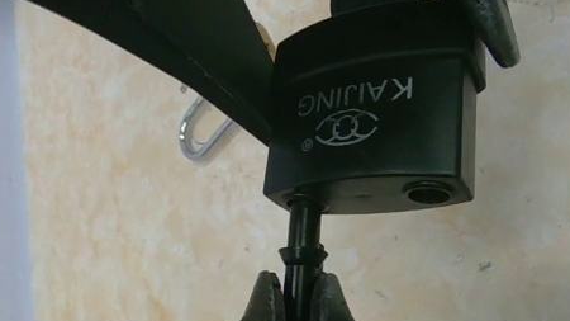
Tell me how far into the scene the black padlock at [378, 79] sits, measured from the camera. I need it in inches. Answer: 5.2 inches
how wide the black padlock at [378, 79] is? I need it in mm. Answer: 53 millimetres
